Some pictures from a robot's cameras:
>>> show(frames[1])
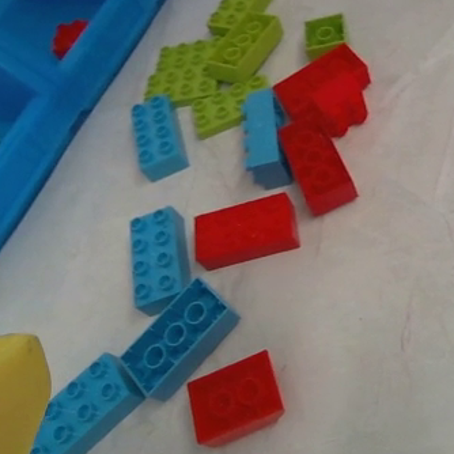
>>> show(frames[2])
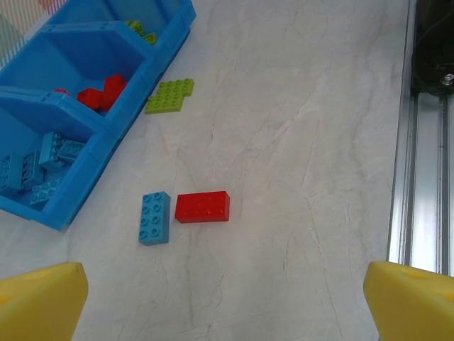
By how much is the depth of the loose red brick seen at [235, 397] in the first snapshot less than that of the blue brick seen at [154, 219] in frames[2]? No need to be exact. 3 inches.
